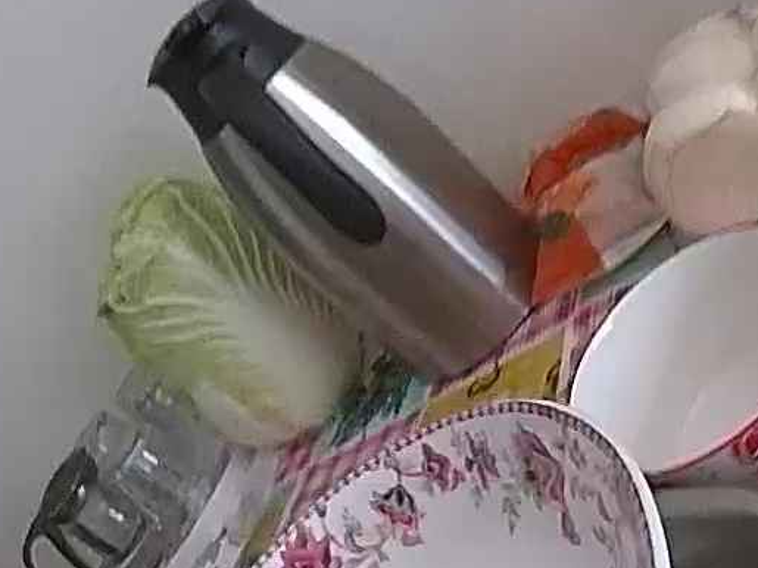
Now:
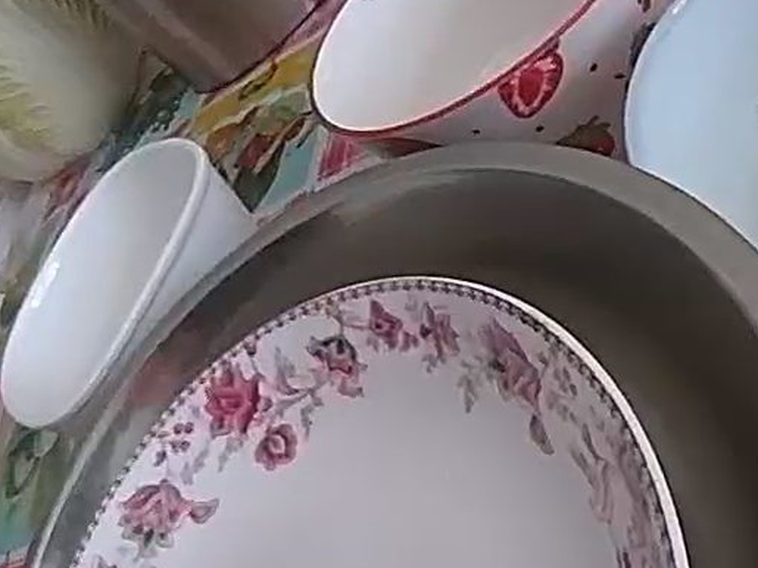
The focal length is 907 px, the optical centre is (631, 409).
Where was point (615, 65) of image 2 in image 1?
out of view
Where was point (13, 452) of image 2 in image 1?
out of view
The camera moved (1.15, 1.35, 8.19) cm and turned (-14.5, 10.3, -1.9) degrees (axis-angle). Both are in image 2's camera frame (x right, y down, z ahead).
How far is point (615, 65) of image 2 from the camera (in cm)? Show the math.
Match in image 1: out of view, so can't triangulate
Depth by eye ≈ 20.8 cm
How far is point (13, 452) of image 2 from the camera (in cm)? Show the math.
Match in image 1: out of view, so can't triangulate
Depth by eye ≈ 38.0 cm
